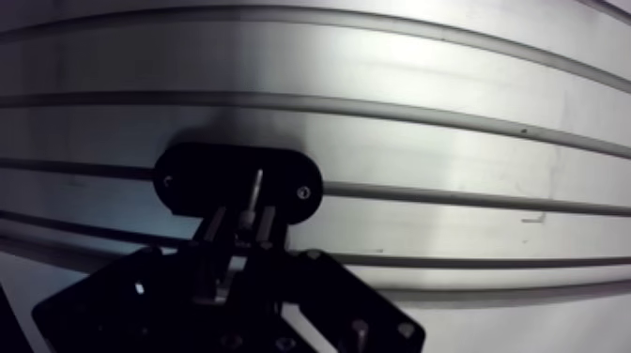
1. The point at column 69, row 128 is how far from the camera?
I'd estimate 203 millimeters.
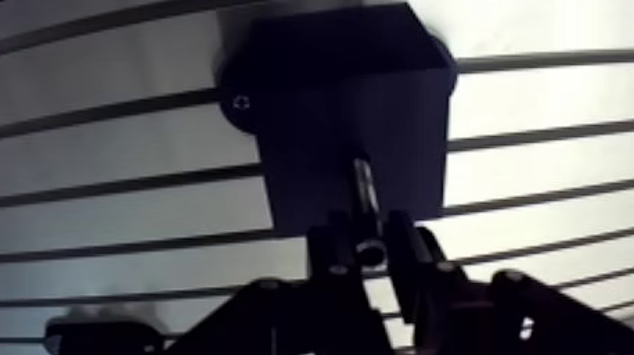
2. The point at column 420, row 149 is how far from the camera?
I'd estimate 204 millimeters.
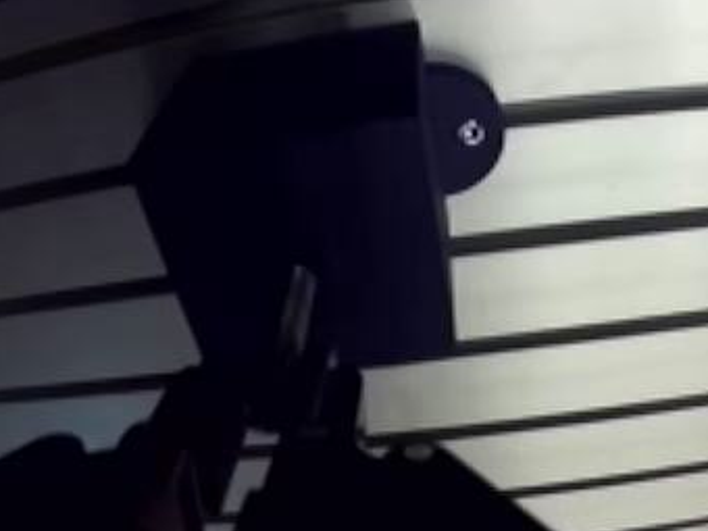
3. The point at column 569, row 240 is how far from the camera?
I'd estimate 286 millimeters.
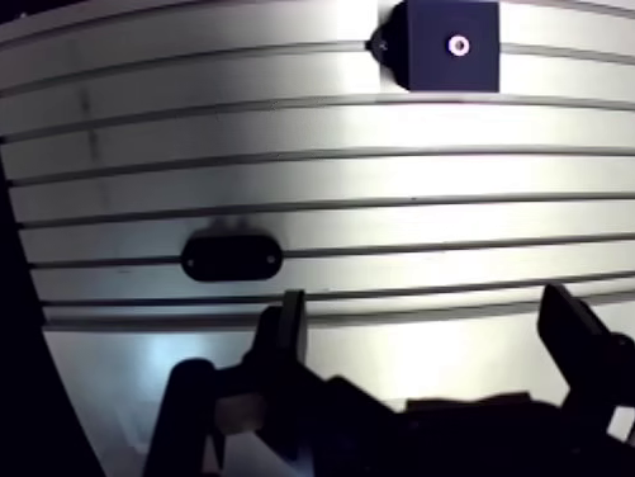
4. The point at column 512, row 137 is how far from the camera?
I'd estimate 438 millimeters.
